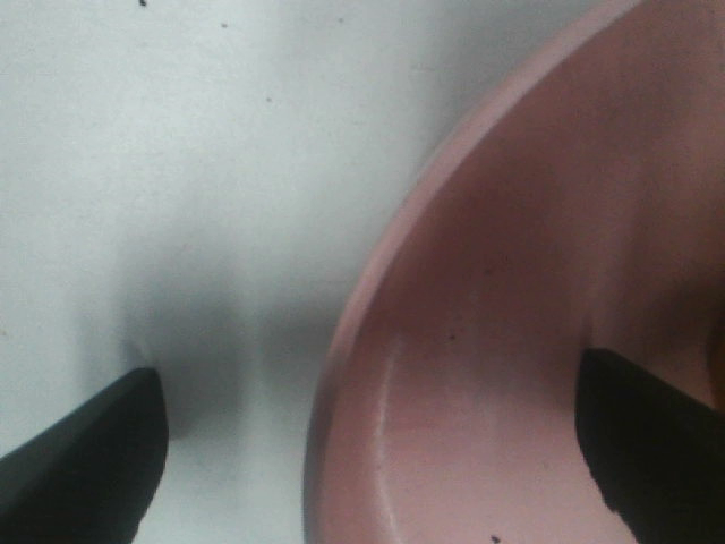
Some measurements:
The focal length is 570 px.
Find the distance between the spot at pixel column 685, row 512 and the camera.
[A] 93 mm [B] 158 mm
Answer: A
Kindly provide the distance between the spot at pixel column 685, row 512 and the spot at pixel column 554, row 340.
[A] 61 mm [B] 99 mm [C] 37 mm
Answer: C
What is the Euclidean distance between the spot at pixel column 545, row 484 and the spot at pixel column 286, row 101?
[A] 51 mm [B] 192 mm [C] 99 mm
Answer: C
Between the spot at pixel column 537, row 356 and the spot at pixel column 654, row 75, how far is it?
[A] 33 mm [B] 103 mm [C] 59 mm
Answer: C
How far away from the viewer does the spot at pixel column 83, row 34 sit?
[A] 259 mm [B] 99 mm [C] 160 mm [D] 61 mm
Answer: B
